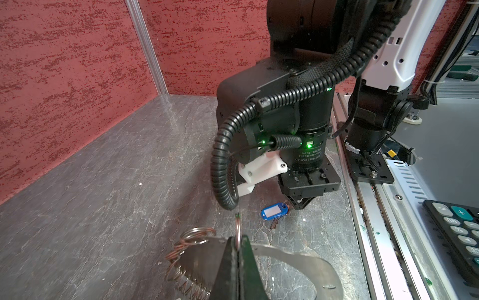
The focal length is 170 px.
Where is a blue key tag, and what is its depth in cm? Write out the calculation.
Pixel: (273, 211)
Edge pixels: (261, 216), (287, 206)
Size in pixels = √((287 − 261)² + (216 − 206)²) = 28 px
Real size ≈ 5.0 cm
Depth = focal length × real size / size in pixels = 170 × 5.0 / 28 = 30.4 cm
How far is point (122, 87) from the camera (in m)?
0.64
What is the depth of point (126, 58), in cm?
64.4
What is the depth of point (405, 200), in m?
0.29
